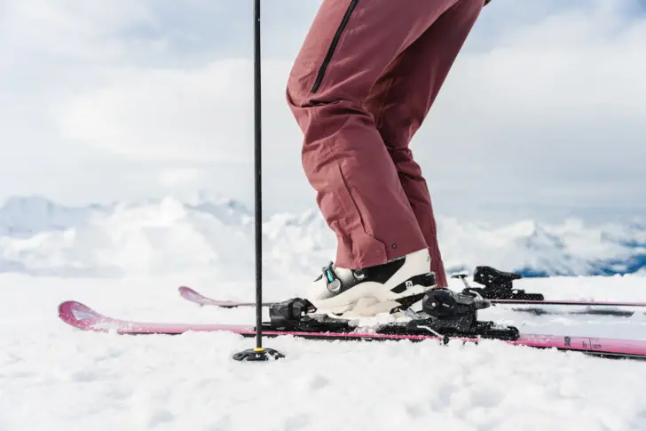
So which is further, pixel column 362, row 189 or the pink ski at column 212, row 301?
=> pink ski at column 212, row 301
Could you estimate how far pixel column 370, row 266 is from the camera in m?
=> 1.41
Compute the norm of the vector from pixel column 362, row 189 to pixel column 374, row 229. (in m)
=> 0.08
